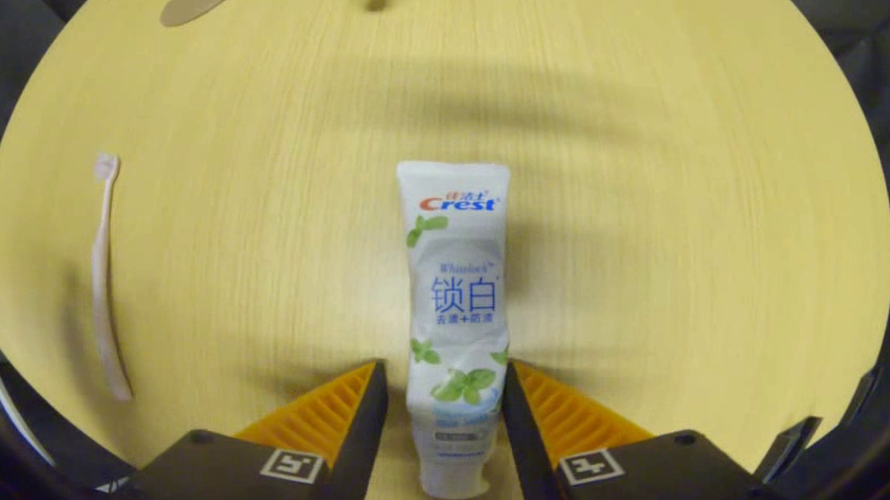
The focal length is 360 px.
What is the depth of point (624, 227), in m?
0.148
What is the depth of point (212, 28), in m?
0.186
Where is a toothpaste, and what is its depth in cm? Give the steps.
Position in the image: (454, 319)
Opposite edges: (410, 331), (507, 331)
Size in pixels = 507 − 410 = 97 px
Actual size ≈ 3.2 cm
Distance = focal length × actual size ÷ size in pixels = 360 × 3.2 ÷ 97 = 11.9 cm
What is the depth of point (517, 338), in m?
0.138
